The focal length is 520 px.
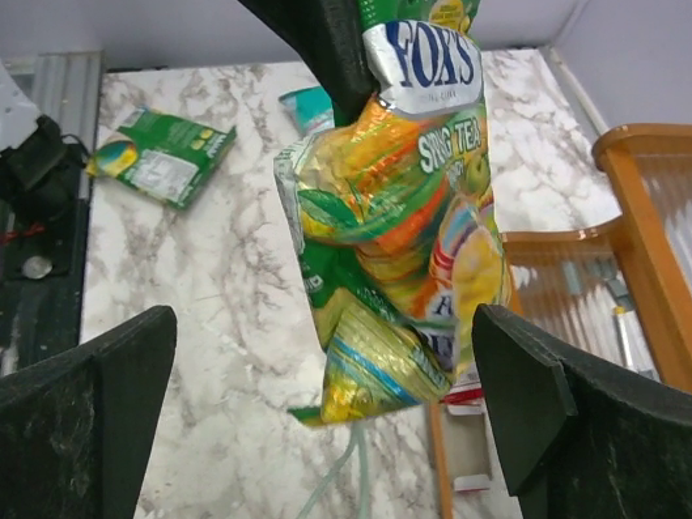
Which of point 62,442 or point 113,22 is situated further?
point 113,22

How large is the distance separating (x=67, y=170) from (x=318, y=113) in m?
0.331

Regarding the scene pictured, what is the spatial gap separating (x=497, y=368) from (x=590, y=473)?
0.047 meters

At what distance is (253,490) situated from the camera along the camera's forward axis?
0.493 m

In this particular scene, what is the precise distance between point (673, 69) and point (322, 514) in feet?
2.247

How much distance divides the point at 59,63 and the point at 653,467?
0.898 metres

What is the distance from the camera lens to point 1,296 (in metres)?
0.569

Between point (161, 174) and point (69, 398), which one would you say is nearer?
point (69, 398)

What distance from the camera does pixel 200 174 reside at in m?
0.649

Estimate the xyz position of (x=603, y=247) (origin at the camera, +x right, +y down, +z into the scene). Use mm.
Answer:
(235, -11, 466)

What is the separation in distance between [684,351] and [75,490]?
0.299m

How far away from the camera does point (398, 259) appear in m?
0.144

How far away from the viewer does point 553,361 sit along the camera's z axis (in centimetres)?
9.8

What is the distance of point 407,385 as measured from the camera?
0.495 feet

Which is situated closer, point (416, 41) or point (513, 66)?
point (416, 41)

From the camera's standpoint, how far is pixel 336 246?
0.148 meters

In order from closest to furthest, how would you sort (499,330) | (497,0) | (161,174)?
(499,330) → (161,174) → (497,0)

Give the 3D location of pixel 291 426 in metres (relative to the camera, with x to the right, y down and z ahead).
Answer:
(-0.056, 0.170, 0.525)

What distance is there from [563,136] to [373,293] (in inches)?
28.22

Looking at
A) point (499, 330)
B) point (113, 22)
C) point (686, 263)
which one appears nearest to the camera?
point (499, 330)

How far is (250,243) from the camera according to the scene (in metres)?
0.630

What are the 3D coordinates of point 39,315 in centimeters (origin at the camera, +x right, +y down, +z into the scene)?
(-33.7, 6.2, 56.4)

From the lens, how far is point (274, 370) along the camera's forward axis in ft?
1.816
